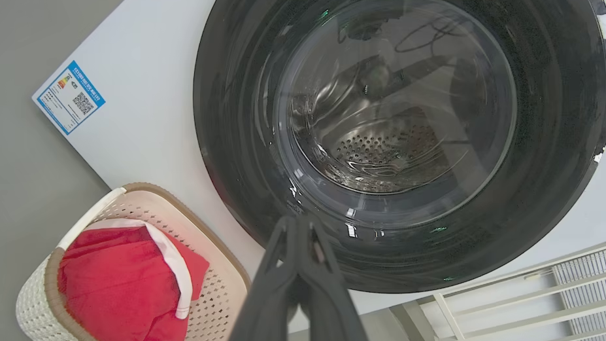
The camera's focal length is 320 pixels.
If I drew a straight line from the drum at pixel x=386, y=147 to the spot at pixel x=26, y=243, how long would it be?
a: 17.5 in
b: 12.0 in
a
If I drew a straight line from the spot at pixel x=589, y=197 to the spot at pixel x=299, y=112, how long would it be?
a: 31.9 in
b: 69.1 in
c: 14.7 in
c
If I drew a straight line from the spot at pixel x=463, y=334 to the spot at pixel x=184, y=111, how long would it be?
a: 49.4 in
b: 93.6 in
a
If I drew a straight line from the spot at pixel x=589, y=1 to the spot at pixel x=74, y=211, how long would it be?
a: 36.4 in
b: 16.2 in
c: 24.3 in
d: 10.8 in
c
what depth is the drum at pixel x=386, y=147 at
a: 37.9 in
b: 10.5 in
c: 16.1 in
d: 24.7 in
c
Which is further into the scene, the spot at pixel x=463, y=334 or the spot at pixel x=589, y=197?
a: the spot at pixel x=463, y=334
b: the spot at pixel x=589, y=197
a
